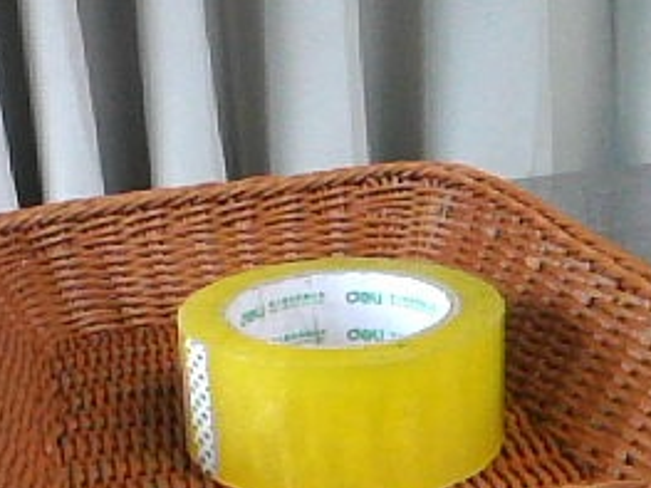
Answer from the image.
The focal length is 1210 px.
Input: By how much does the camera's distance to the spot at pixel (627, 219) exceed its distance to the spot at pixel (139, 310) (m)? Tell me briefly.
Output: by 0.159 m
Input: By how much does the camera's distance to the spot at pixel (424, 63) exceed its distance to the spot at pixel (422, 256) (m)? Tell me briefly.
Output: by 0.201 m
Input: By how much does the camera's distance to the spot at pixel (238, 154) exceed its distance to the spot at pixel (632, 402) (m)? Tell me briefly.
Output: by 0.375 m
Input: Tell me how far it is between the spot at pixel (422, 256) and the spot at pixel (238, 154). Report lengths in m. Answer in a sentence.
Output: They're about 0.232 m apart.
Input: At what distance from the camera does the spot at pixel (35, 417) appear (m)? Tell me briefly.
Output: 0.420 m or so.
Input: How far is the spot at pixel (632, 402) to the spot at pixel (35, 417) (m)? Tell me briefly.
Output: Somewhere around 0.201 m.
